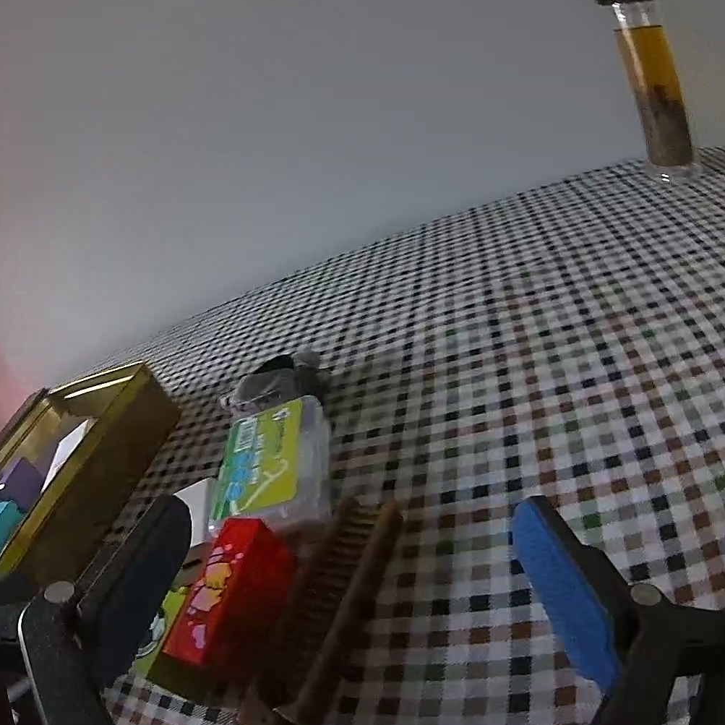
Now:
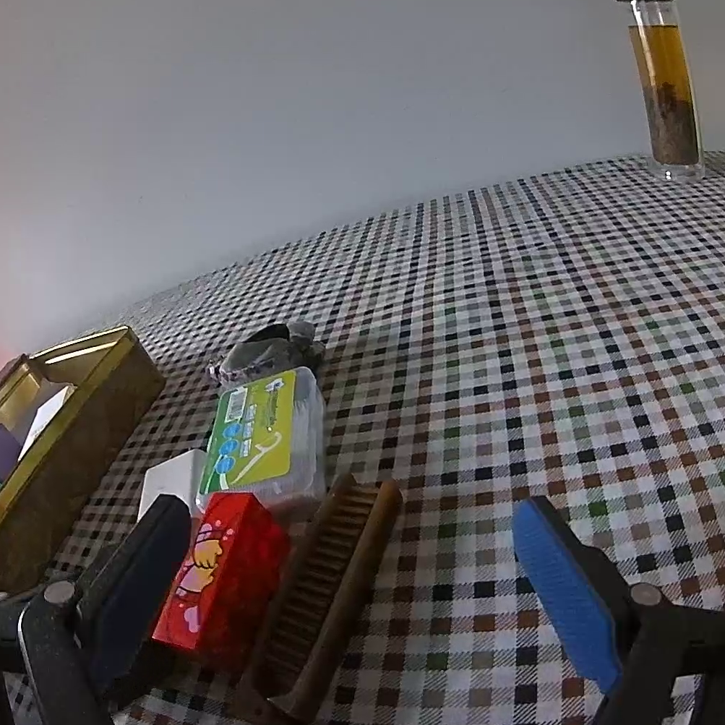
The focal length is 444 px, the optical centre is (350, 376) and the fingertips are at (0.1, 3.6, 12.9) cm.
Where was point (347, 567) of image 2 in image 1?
[349, 585]
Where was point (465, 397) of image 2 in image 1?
[464, 418]
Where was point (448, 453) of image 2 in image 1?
[447, 473]
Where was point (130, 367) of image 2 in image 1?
[146, 400]
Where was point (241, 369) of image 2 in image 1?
[250, 399]
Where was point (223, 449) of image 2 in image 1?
[234, 478]
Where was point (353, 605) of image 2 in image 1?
[355, 620]
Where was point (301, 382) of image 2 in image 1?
[306, 409]
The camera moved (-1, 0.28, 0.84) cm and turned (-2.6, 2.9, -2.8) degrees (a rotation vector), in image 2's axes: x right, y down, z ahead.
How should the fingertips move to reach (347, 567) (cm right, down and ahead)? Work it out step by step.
Match in image 1: (349, 585)
Lens distortion: large, but it has little effect on this depth
Without the rotation = (349, 585) rotated by (2.6, -2.9, 2.8) degrees = (317, 560)
Disparity in x = 317 - 347 = -30 px
Pixels from centre = 317 - 350 = -33 px
Depth = (focal length * move right - pixels from centre * move ahead) / disparity = (444 * (-1) - (-33) * 0.84) / (-30) = (-444 - (-27.72)) / (-30) = -416.28 / (-30) = 13.9 cm
Right of the camera ≈ -0.1 cm
Down from the camera ≈ 6.4 cm
Offset = (right, down, depth) - fingertips = (-0.1, 6.4, 13.9) - (0.1, 3.6, 12.9) = (-0.2, 2.8, 1.0) cm
If I closed now, would that point be between the fingertips? no
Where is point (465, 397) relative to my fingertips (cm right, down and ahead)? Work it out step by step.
Match in image 1: (464, 418)
Lens distortion: small
Without the rotation = (464, 418) rotated by (2.6, -2.9, 2.8) degrees = (438, 402)
Disparity in x = 438 - 465 = -27 px
Pixels from centre = 438 - 350 = 88 px
Depth = (focal length * move right - pixels from centre * move ahead) / disparity = (444 * (-1) - 88 * 0.84) / (-27) = (-444 - 73.92) / (-27) = -517.92 / (-27) = 19.2 cm
Right of the camera ≈ 5.1 cm
Down from the camera ≈ 1.0 cm
Offset = (right, down, depth) - fingertips = (5.1, 1.0, 19.2) - (0.1, 3.6, 12.9) = (5.0, -2.6, 6.3) cm
If I closed now, would that point be between the fingertips? no
